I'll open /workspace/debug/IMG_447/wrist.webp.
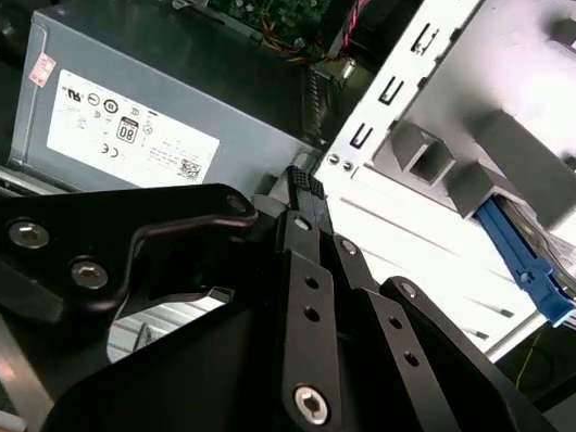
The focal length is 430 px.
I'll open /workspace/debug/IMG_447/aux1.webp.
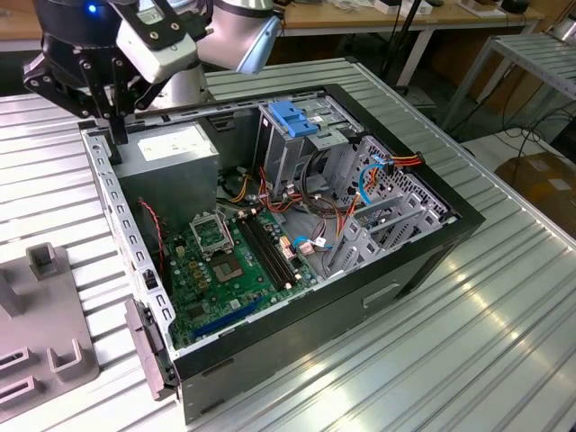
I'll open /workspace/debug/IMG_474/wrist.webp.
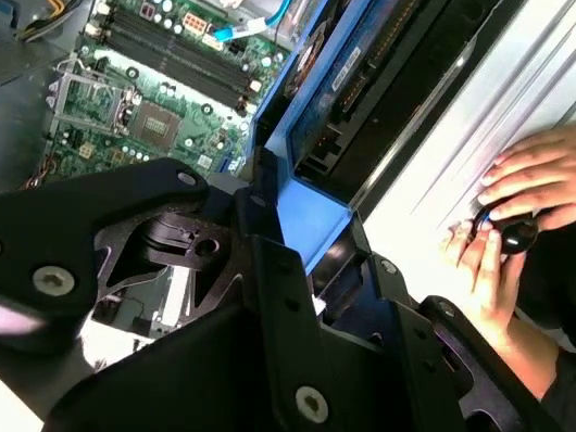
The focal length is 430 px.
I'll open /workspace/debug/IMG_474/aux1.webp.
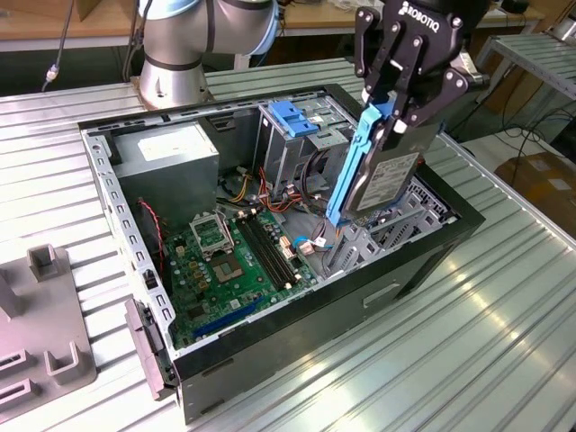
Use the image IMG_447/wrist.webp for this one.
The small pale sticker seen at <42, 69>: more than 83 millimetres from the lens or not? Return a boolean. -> true
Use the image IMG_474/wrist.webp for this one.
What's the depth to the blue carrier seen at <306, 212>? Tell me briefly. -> Its depth is about 139 millimetres.
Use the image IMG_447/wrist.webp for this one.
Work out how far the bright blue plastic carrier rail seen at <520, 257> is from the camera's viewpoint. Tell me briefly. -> Roughly 293 millimetres from the viewpoint.
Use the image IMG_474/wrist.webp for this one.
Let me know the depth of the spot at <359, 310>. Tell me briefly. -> I'd say 118 millimetres.
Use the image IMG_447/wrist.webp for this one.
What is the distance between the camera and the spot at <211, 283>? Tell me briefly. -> Roughly 108 millimetres.
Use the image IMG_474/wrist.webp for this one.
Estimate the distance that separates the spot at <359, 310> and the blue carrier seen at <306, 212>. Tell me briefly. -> About 37 millimetres, straight-line.
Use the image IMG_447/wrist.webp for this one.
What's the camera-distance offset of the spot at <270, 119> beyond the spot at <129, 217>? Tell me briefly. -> Around 117 millimetres deeper.
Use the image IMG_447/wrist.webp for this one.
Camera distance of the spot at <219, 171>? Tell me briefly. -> It's roughly 213 millimetres from the lens.
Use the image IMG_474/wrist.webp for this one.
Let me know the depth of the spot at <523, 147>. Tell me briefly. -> Close to 457 millimetres.
